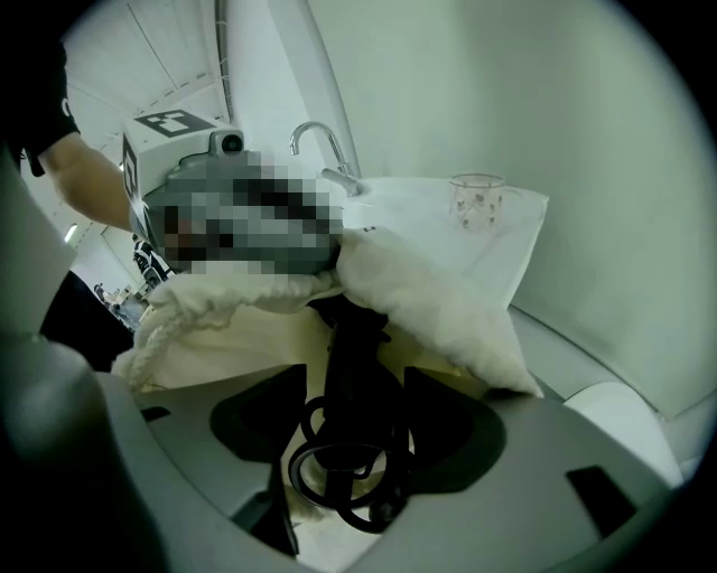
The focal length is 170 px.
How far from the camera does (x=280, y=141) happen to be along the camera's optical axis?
90.0cm

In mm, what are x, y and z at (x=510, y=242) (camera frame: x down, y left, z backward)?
(-61, -214, -189)

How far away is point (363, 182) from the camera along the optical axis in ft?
1.714

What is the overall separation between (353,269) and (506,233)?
10.50 inches

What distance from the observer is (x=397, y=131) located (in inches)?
17.85

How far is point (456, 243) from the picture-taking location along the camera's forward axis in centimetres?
23.9

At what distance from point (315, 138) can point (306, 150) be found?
0.520 feet

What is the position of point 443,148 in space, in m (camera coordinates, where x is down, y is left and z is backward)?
(-0.397, -0.244, -0.381)

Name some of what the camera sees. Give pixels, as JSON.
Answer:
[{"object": "cord", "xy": [335, 491]}, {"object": "hair dryer", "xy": [353, 340]}]

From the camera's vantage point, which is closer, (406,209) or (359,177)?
(406,209)

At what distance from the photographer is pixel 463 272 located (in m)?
0.194

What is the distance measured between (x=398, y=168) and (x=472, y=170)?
0.287m

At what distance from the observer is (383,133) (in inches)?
19.62

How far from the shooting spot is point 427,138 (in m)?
0.394

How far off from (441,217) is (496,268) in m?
0.168

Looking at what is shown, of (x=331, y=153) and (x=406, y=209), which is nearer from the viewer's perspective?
(x=406, y=209)

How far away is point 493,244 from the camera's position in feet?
0.664

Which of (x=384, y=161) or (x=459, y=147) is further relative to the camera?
(x=384, y=161)
